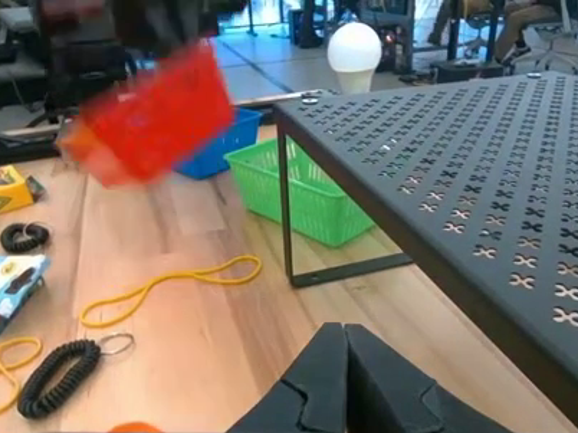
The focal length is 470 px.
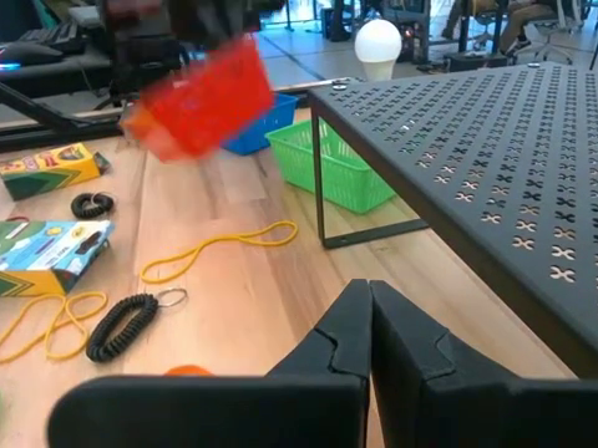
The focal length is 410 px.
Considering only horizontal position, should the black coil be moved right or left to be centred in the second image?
Right.
